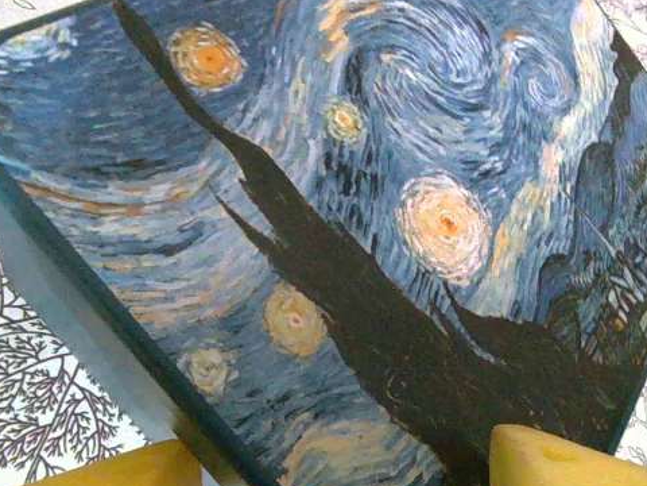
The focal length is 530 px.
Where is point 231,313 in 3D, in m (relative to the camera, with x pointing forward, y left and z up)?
(0.079, 0.014, -0.011)

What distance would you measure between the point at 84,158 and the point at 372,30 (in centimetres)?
6.6

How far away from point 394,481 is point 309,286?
0.112 feet

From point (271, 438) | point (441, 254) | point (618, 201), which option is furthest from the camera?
point (618, 201)

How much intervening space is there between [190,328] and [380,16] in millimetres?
79

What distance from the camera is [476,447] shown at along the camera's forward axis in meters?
0.09

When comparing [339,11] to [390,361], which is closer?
[390,361]

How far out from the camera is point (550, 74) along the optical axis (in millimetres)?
137

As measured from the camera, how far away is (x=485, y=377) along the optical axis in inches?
3.81

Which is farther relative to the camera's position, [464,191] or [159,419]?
[464,191]

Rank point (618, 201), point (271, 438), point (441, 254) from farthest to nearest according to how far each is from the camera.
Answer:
point (618, 201) → point (441, 254) → point (271, 438)

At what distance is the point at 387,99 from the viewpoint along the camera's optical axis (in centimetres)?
10.8

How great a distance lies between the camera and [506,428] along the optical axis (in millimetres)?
87

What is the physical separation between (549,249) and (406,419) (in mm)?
55

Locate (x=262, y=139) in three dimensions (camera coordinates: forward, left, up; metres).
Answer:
(0.092, 0.011, 0.018)

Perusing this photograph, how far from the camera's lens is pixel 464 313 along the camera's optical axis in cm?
10.0

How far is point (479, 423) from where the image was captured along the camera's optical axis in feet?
0.30

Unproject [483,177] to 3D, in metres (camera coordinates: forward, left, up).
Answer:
(0.114, -0.035, 0.014)

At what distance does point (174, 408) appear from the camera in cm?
7.6

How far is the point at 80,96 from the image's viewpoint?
3.14 inches

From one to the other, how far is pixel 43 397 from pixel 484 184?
11.7 centimetres

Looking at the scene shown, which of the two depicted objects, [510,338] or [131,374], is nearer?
[131,374]

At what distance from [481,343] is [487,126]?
5.0 centimetres
